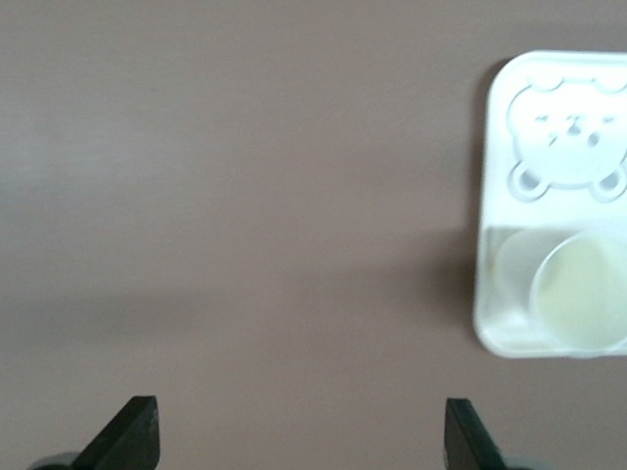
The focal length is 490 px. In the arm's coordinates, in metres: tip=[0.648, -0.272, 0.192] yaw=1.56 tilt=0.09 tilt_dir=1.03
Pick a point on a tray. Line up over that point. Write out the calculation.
Tray: at (608, 143)
Going straight down, the gripper lands at: (298, 289)
Error right in the image ≈ 0.230 m
Error up in the image ≈ 0.103 m
Image right, in the arm's axes = (cos(yaw), sin(yaw)) = (cos(1.56), sin(1.56)) = (0.011, 1.000)
Image up, in the arm's axes = (-sin(yaw), cos(yaw)) = (-1.000, 0.011)
Move = error right · image right + error up · image up = 0.230 · (0.011, 1.000) + 0.103 · (-1.000, 0.011) = (-0.100, 0.231) m
Target = tip + move = (0.648, -0.272) + (-0.100, 0.231) = (0.548, -0.041) m
Length of the move = √((-0.100)² + 0.231²) = 0.252 m
Lined up before moving (within 0.02 m)? 0.252 ≥ 0.02, so no
